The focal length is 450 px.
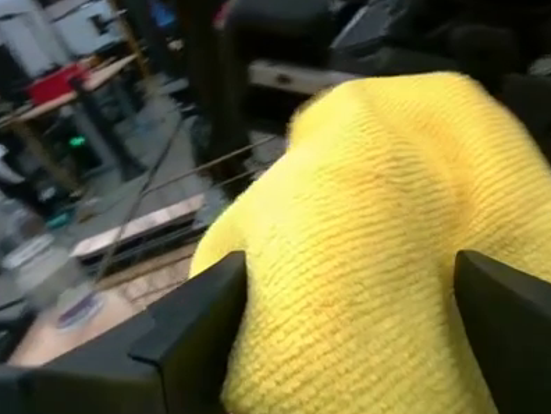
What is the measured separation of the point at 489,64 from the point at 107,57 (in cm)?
563.1

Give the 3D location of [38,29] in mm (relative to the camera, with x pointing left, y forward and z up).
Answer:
(2477, 4891, 1857)

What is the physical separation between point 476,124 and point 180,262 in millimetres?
620

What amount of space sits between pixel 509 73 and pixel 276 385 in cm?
14.4

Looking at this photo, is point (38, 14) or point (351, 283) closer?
point (351, 283)

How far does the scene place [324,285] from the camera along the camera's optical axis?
89mm

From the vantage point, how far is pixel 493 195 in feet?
0.342

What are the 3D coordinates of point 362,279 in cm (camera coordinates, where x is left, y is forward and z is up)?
(-1.8, 9.0, -1.5)

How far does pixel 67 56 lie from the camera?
5046mm

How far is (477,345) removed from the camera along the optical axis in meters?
0.092

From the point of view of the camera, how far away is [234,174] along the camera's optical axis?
0.672 meters

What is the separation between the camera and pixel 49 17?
495.1 centimetres

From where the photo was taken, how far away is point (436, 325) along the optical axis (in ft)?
0.306

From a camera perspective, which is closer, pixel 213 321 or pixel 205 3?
pixel 213 321

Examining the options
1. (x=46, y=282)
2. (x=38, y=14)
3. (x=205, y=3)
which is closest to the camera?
(x=205, y=3)

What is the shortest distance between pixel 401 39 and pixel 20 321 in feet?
2.430

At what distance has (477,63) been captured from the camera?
6.42 inches

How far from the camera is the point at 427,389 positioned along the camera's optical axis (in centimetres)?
8.6

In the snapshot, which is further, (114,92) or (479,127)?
(114,92)

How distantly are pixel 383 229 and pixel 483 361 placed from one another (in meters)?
0.034

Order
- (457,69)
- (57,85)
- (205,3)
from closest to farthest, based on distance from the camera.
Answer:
(457,69), (205,3), (57,85)

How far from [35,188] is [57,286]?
13.889 feet

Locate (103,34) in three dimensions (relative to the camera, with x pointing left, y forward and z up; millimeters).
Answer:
(1905, 5151, 1927)
